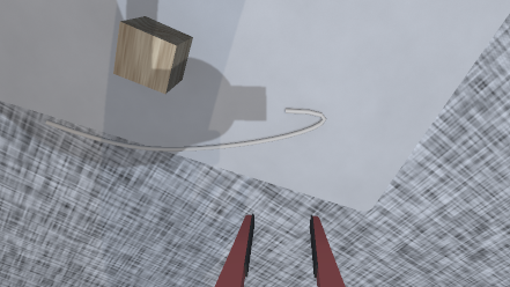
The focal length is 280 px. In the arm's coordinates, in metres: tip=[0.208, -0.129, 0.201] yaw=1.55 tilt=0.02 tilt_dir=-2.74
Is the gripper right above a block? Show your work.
Block: pixel (152, 53)
Spot straight below the gripper: (286, 95)
Offset right in the image ≈ -0.093 m
Offset up in the image ≈ 0.040 m
Image right, in the arm's axes = (cos(yaw), sin(yaw)) = (cos(1.55), sin(1.55)) = (0.021, 1.000)
Image up, in the arm's axes = (-sin(yaw), cos(yaw)) = (-1.000, 0.021)
Move = offset right * image right + offset up * image up = -0.093 * (0.021, 1.000) + 0.040 * (-1.000, 0.021) = (-0.042, -0.092) m
Target = tip + move = (0.208, -0.129) + (-0.042, -0.092) = (0.166, -0.221) m
Distance to move = sqrt((-0.042)^2 + (-0.092)^2) = 0.101 m
Lined up (within 0.02 m)? 0.101 >= 0.02, so no
